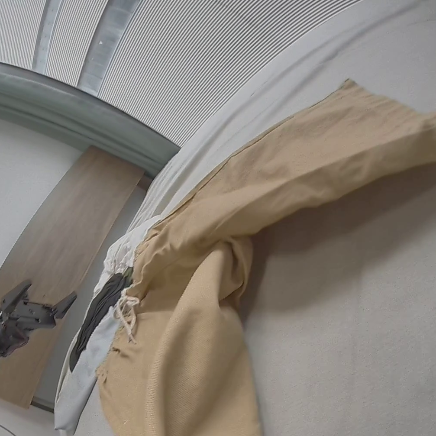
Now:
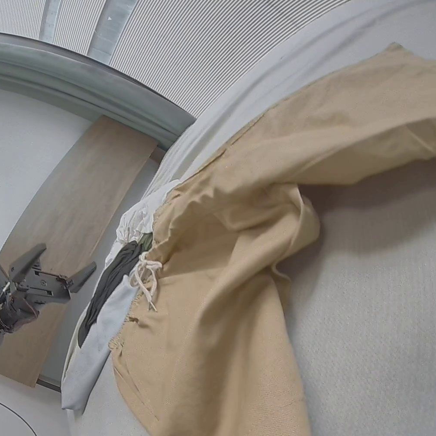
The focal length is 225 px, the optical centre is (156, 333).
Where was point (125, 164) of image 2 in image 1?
[113, 193]
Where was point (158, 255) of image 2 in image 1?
[136, 292]
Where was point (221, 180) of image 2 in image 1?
[175, 238]
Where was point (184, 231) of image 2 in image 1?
[154, 276]
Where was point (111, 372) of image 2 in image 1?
[97, 396]
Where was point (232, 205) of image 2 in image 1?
[185, 261]
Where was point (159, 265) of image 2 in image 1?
[137, 301]
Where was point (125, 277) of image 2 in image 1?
[111, 309]
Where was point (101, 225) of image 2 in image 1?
[91, 253]
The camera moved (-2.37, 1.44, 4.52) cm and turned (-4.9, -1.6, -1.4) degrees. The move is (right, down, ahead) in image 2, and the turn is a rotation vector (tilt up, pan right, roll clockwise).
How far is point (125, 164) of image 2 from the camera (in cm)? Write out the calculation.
In image 1: (113, 193)
Lens distortion: too large to triangulate
Estimated depth ≈ 103.8 cm
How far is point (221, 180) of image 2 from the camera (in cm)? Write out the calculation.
In image 1: (175, 238)
Lens distortion: too large to triangulate
Estimated depth ≈ 15.2 cm
